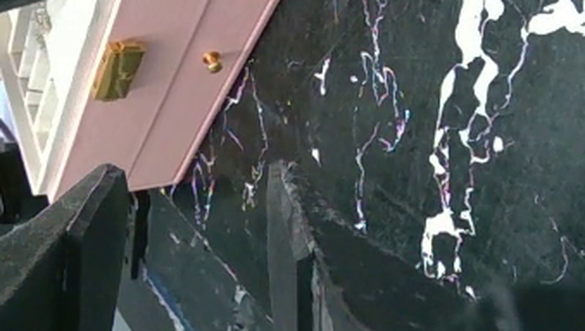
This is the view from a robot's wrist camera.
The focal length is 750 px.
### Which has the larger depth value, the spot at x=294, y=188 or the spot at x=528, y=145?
spot at x=528, y=145

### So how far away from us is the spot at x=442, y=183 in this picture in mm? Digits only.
264

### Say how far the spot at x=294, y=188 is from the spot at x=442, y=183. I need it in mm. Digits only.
146

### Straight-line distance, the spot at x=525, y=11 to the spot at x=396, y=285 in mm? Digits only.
162

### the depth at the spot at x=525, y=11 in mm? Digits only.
225

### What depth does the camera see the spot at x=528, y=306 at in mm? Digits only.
36

